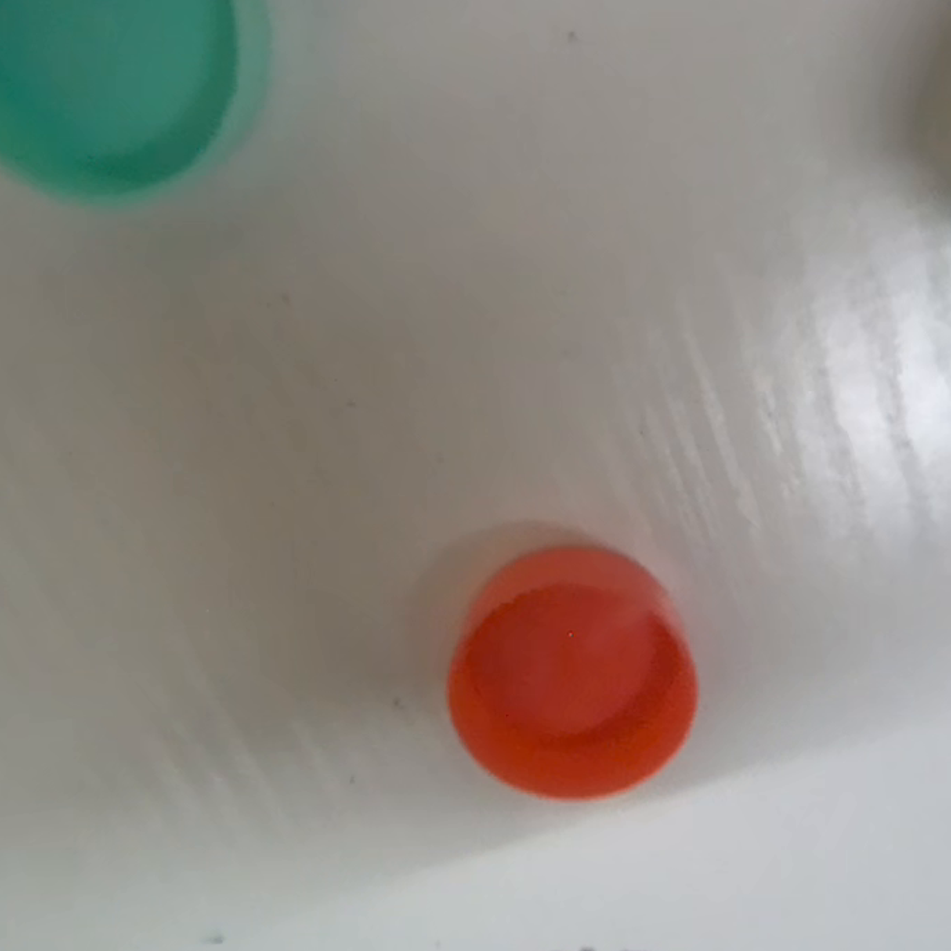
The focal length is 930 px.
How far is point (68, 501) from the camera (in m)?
0.095
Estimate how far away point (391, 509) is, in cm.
9.6
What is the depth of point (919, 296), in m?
0.088
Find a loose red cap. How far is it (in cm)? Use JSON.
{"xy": [574, 673], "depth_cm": 10.1}
